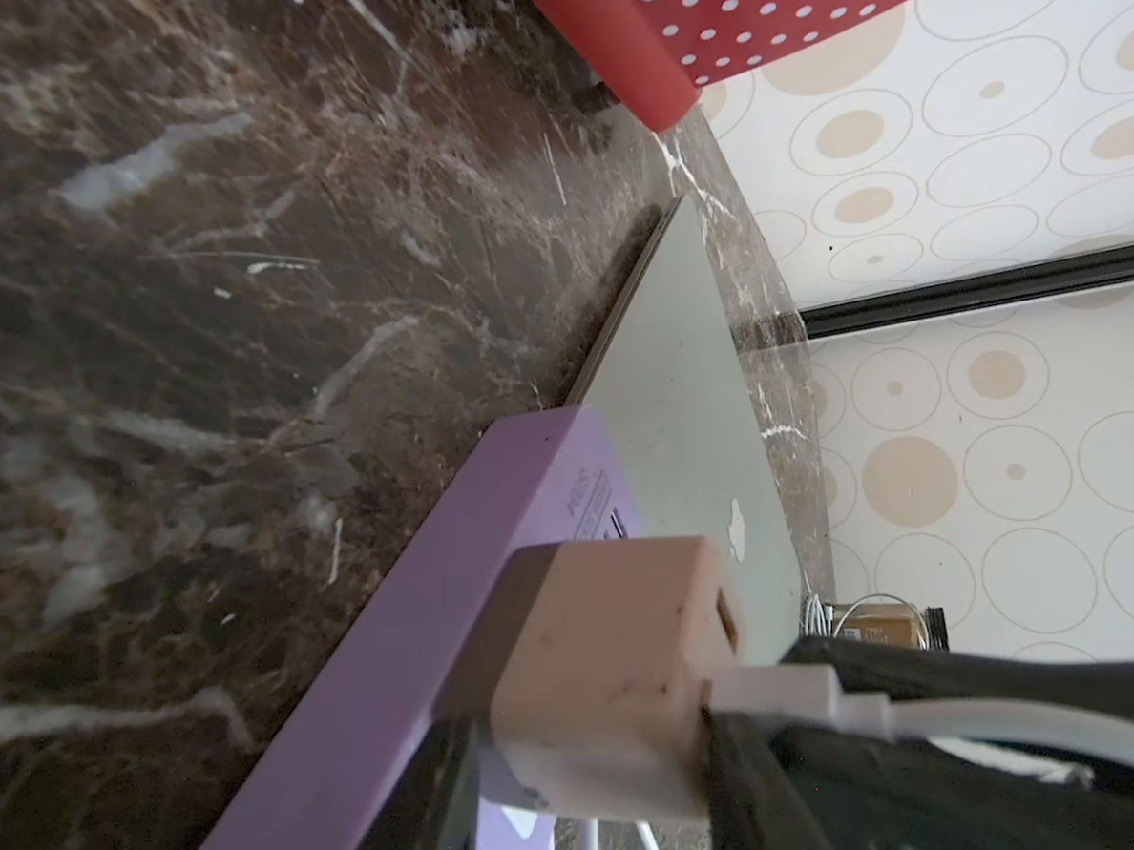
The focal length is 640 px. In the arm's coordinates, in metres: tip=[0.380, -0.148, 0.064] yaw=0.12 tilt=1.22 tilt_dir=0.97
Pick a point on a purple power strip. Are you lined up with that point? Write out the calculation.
Purple power strip: pixel (399, 686)
Going straight down, the gripper lands at: (585, 749)
Error right in the picture ≈ 0.003 m
Error up in the picture ≈ 0.006 m
Picture right, in the arm's axes = (cos(yaw), sin(yaw)) = (cos(0.12), sin(0.12)) = (0.993, 0.120)
Picture up, in the arm's axes = (-sin(yaw), cos(yaw)) = (-0.120, 0.993)
Move = error right × picture right + error up × picture up = 0.003 × (0.993, 0.120) + 0.006 × (-0.120, 0.993) = (0.002, 0.006) m
New position = tip + move = (0.380, -0.148) + (0.002, 0.006) = (0.382, -0.142) m
Distance to move = √(0.002² + 0.006²) = 0.006 m
Lined up (within 0.02 m)? 0.006 < 0.02, so yes
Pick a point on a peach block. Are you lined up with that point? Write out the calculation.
Peach block: pixel (599, 667)
Going straight down, the gripper lands at: (585, 749)
Error right in the picture ≈ 0.005 m
Error up in the picture ≈ 0.009 m
Picture right, in the arm's axes = (cos(yaw), sin(yaw)) = (cos(0.12), sin(0.12)) = (0.993, 0.120)
Picture up, in the arm's axes = (-sin(yaw), cos(yaw)) = (-0.120, 0.993)
Move = error right × picture right + error up × picture up = 0.005 × (0.993, 0.120) + 0.009 × (-0.120, 0.993) = (0.004, 0.010) m
New position = tip + move = (0.380, -0.148) + (0.004, 0.010) = (0.384, -0.138) m
Distance to move = √(0.004² + 0.010²) = 0.011 m
Lined up (within 0.02 m)? 0.011 < 0.02, so yes
